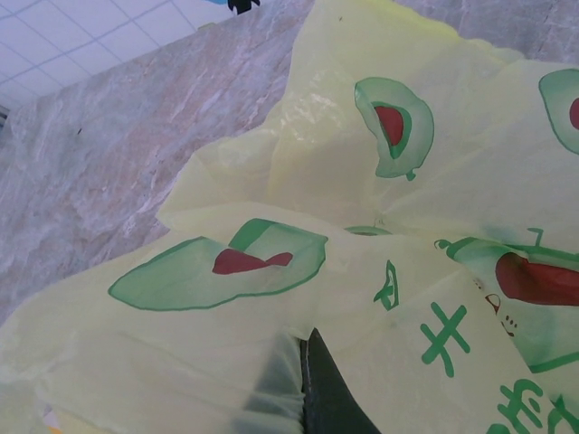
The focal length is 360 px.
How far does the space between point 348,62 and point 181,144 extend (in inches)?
10.23

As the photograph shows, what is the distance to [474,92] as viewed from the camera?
0.611 ft

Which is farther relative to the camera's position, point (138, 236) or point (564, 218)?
point (138, 236)

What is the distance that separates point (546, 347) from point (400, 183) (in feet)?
0.354

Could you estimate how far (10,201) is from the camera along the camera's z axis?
1.746 feet

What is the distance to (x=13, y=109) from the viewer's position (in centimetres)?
65.0

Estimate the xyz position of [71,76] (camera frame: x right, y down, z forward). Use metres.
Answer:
(-0.368, -0.234, 0.581)

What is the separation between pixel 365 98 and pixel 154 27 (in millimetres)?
428

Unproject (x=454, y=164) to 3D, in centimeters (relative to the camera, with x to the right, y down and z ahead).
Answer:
(9.0, -3.0, 19.5)

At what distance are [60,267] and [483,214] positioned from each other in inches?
17.62

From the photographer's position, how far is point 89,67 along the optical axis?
56.1 centimetres

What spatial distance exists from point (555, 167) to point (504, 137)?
1.11 inches

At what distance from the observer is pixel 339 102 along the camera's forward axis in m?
0.190

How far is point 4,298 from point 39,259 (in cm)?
7.1

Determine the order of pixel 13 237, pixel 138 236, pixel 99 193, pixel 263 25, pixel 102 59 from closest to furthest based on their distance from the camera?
pixel 138 236 → pixel 263 25 → pixel 99 193 → pixel 13 237 → pixel 102 59

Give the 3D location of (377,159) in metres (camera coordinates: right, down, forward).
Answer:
(0.048, -0.033, 0.201)

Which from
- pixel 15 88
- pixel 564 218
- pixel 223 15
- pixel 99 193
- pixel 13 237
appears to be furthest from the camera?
pixel 15 88

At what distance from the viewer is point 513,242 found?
0.191 metres

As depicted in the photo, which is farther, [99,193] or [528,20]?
[99,193]

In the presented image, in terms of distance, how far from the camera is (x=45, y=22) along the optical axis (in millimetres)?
485

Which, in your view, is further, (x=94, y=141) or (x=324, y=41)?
(x=94, y=141)

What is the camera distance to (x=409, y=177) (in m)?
0.202

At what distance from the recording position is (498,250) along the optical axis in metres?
0.192
